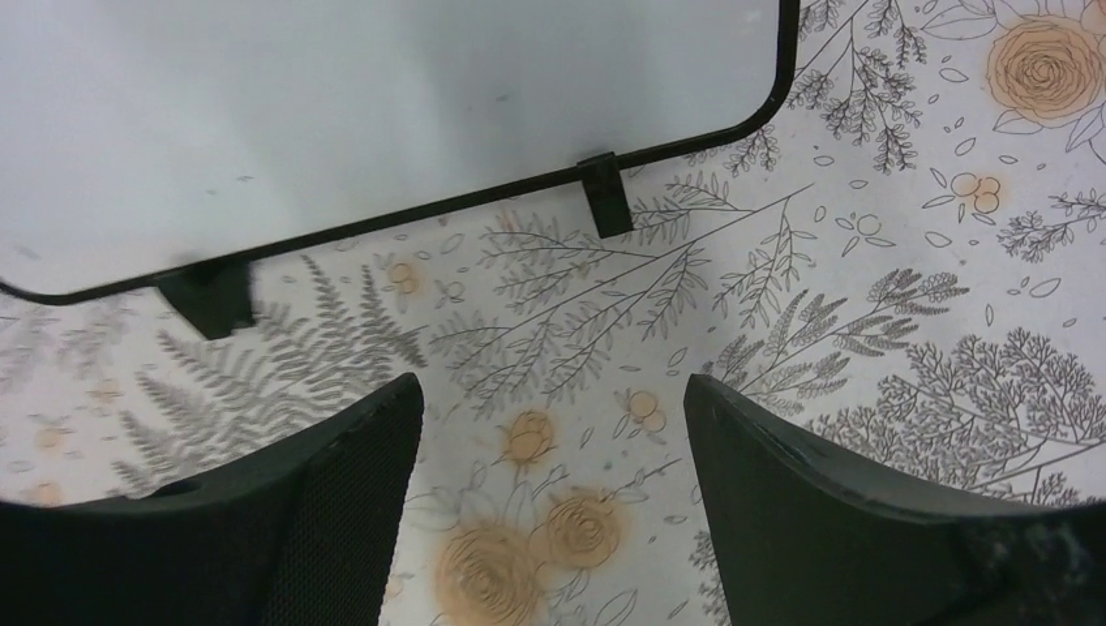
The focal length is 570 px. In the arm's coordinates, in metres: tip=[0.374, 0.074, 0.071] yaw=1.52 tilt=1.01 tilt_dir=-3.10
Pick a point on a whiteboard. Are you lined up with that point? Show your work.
Whiteboard: pixel (224, 127)
Spot straight below the gripper: (581, 389)
Error right in the image ≈ -0.102 m
Error up in the image ≈ 0.079 m
Image right, in the arm's axes = (cos(yaw), sin(yaw)) = (cos(1.52), sin(1.52)) = (0.051, 0.999)
Image up, in the arm's axes = (-sin(yaw), cos(yaw)) = (-0.999, 0.051)
Move = error right × image right + error up × image up = -0.102 × (0.051, 0.999) + 0.079 × (-0.999, 0.051) = (-0.084, -0.098) m
Goal = tip + move = (0.374, 0.074) + (-0.084, -0.098) = (0.290, -0.024) m
Distance to move = √((-0.084)² + (-0.098)²) = 0.129 m
Lined up (within 0.02 m)? 0.129 ≥ 0.02, so no
